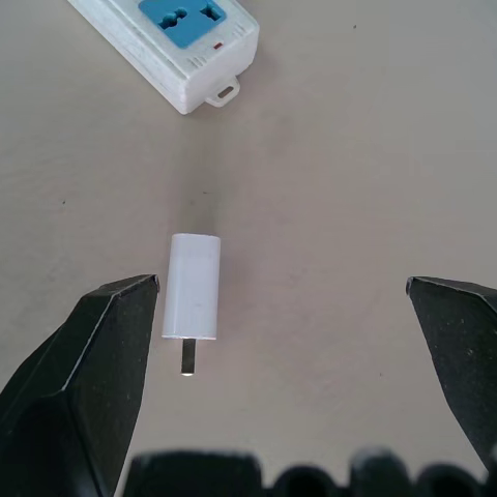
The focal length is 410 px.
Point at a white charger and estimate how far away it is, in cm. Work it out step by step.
Location: (191, 287)
Edge pixels: (166, 302), (216, 306)
Span in pixels = √((216 - 166)² + (306 - 302)²) = 50 px
True span ≈ 2.2 cm
Distance from the camera = focal length · true span / span in pixels = 410 · 2.2 / 50 = 18.0 cm
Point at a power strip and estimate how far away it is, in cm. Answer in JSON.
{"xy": [174, 42], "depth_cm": 19.9}
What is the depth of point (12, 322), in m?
0.187
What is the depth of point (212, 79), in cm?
21.6
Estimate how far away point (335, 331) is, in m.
0.206
